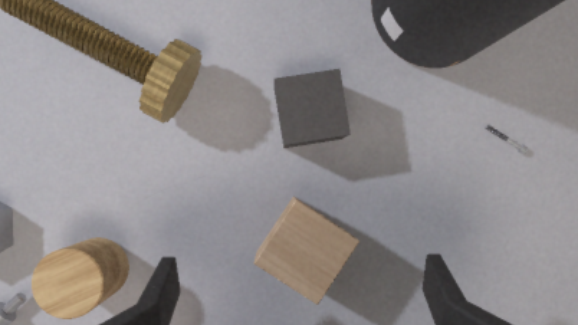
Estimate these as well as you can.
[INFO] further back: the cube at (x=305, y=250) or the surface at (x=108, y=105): surface at (x=108, y=105)
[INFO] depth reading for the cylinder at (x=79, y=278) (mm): 209
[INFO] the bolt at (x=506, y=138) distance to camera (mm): 250
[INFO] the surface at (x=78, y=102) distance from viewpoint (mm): 249
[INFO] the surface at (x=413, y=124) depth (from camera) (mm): 253
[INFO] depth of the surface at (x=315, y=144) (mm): 251
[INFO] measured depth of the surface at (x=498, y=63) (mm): 255
